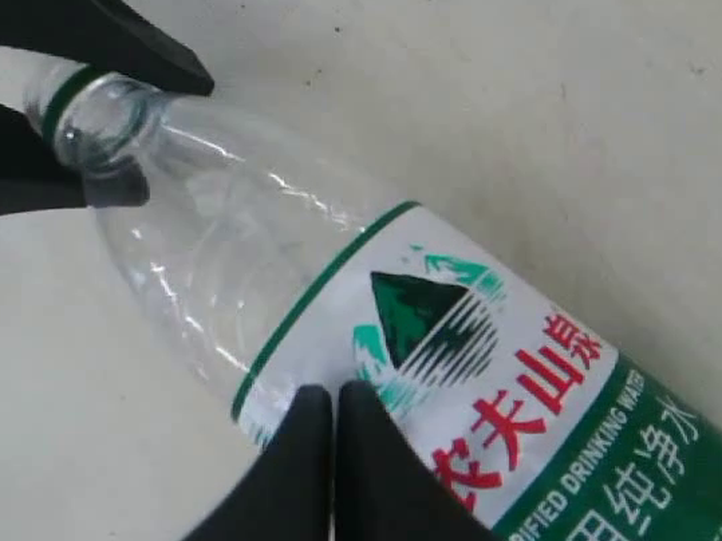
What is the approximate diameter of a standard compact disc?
About 12 centimetres
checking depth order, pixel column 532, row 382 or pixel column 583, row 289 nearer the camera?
Pixel column 532, row 382
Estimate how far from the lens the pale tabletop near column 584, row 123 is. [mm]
157 mm
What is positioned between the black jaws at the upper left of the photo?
The neck of a clear bottle
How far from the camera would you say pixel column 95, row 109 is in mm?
163 mm
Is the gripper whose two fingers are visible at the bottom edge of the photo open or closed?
Closed
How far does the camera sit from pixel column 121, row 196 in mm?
162 mm
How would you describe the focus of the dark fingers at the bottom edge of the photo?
The dark fingers at the bottom edge appear blurred and out of focus.
